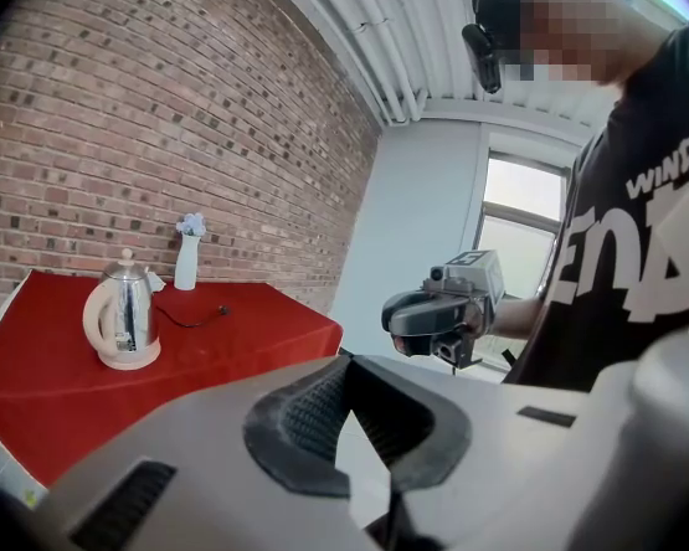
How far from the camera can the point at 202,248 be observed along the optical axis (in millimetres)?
789

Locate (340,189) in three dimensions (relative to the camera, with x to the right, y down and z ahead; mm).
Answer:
(-34, -757, 1542)

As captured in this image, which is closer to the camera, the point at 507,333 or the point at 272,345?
the point at 507,333

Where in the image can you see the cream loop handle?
(93, 317)

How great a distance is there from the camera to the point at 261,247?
1.084m

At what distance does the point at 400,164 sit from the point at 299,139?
44.90 inches

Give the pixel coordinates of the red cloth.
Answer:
[49,391]

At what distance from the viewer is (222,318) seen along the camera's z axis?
23.80 inches

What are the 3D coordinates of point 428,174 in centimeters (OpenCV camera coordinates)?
(81.7, -96.9, 156.8)

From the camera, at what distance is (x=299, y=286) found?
1493 millimetres

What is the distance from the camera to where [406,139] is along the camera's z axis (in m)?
1.668

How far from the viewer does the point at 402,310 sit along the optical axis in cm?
19.5

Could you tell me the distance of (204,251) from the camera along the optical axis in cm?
79.9

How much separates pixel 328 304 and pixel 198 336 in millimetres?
1505

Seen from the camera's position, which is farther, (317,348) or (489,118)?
(489,118)

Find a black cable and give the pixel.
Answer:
[189,325]

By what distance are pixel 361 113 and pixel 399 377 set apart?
2.046 meters

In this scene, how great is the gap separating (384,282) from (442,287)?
153.2 cm

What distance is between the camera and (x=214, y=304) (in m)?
0.670

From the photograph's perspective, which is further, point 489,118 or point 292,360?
point 489,118
